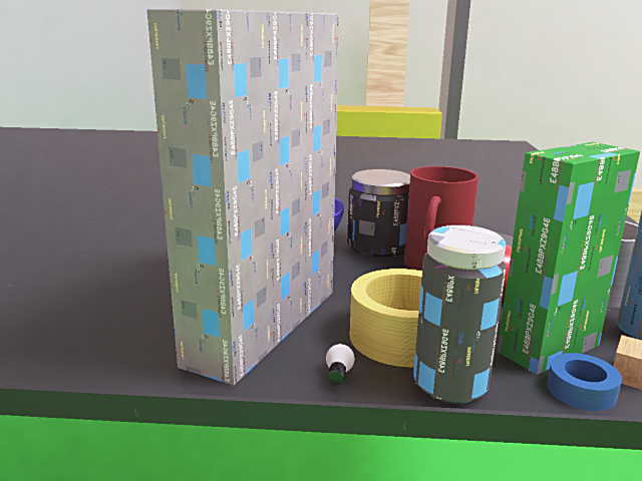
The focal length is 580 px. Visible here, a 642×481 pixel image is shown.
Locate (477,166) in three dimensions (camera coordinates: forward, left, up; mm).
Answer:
(1195, -323, 152)

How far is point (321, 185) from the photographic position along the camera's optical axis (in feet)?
1.84

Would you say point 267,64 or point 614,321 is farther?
point 614,321

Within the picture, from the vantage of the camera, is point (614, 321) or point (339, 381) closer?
point (339, 381)

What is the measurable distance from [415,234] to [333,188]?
5.66 inches

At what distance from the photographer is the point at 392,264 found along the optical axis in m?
0.71

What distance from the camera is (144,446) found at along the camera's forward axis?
5.172 ft

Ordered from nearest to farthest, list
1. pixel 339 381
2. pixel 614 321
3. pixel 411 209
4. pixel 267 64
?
1. pixel 267 64
2. pixel 339 381
3. pixel 614 321
4. pixel 411 209

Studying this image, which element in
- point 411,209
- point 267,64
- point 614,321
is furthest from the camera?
point 411,209

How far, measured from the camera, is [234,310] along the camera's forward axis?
0.45 meters

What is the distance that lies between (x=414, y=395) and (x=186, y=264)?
20.9 centimetres

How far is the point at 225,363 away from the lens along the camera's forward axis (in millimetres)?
468

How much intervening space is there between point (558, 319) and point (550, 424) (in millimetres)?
87

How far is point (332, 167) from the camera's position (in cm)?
57.7

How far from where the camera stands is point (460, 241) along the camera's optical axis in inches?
16.65

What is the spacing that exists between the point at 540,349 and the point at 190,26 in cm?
36.9

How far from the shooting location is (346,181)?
1.07 m

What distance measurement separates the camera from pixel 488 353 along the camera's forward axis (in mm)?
439

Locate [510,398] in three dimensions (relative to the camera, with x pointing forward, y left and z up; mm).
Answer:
(462, -150, -126)

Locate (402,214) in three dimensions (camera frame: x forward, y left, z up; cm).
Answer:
(71.3, -10.0, 3.1)

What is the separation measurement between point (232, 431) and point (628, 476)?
3.464 feet

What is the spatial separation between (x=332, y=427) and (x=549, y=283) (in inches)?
8.17

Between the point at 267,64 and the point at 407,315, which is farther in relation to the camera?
the point at 407,315
